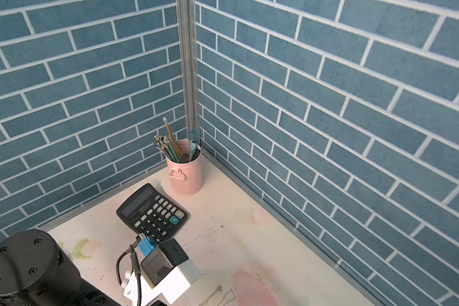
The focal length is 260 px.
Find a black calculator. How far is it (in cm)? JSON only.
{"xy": [148, 212], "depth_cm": 65.7}
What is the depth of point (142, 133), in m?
0.754
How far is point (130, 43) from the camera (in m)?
0.590
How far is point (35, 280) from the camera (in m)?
0.212
